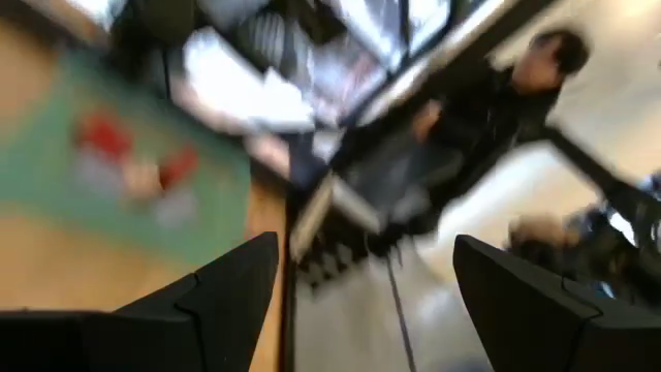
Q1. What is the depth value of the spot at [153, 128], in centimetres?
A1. ~51.5 centimetres

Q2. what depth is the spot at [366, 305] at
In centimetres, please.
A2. ~216.1 centimetres

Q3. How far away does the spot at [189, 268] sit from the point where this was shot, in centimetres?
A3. ~43.0 centimetres

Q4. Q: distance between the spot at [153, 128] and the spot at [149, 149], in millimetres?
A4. ~45 millimetres

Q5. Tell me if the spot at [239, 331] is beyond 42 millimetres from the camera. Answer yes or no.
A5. yes

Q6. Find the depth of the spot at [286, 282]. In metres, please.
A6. ~0.546 metres

